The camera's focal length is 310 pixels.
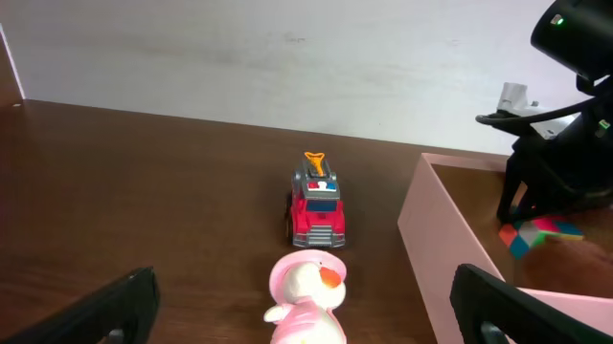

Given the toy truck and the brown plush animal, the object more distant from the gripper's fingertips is the brown plush animal.
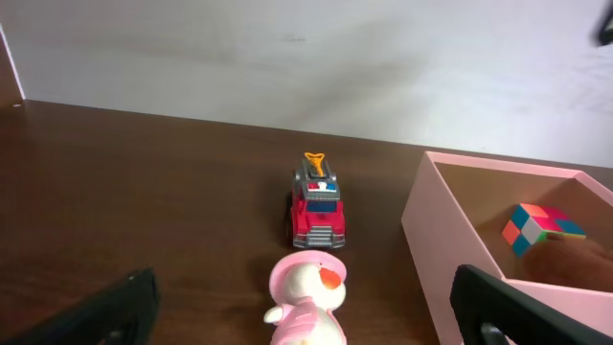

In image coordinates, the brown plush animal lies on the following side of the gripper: right.
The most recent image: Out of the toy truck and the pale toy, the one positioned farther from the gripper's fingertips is the toy truck.
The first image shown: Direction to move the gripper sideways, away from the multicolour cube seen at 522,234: left.
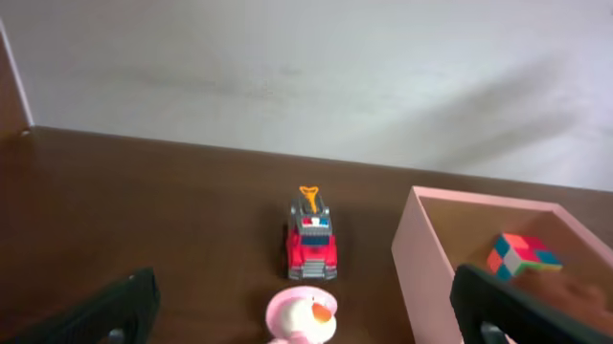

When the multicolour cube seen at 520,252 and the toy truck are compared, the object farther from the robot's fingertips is the multicolour cube.
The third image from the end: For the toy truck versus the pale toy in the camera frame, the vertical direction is up.
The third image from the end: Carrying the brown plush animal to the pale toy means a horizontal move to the left in the frame.
